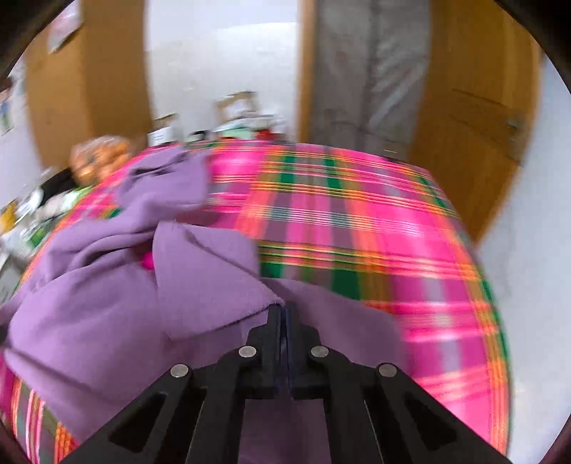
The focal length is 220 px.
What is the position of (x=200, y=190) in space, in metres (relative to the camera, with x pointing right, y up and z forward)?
(-0.114, 0.082, 0.276)

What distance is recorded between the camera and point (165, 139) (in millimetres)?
1094

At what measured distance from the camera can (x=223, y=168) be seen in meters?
0.364

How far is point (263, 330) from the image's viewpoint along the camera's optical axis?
95 mm

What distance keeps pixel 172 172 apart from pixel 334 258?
0.864 feet

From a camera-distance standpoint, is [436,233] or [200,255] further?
[436,233]

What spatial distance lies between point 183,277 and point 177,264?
13 millimetres

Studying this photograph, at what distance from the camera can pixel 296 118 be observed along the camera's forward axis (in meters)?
1.084

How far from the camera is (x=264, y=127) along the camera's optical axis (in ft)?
3.089

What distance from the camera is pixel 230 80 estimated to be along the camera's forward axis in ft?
3.083

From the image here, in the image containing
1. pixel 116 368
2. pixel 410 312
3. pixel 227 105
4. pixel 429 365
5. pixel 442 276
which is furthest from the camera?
pixel 227 105

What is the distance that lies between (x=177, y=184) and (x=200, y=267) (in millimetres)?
177

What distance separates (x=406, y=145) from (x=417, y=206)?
4.654ft

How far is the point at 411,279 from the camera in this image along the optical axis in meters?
0.199

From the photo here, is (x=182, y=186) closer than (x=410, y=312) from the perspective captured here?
No

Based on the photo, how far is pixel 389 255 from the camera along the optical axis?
22.2cm

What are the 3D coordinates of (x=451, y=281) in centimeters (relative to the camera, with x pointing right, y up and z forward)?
(19.2, -3.6, 19.4)

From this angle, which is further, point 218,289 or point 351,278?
point 351,278

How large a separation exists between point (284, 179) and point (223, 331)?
0.258m

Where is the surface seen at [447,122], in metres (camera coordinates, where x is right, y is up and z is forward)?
(0.880, 0.684, 0.775)

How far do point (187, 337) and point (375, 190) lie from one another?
0.324 m

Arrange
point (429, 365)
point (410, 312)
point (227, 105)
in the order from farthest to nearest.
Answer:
point (227, 105), point (410, 312), point (429, 365)

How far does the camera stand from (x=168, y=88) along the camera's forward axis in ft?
3.139
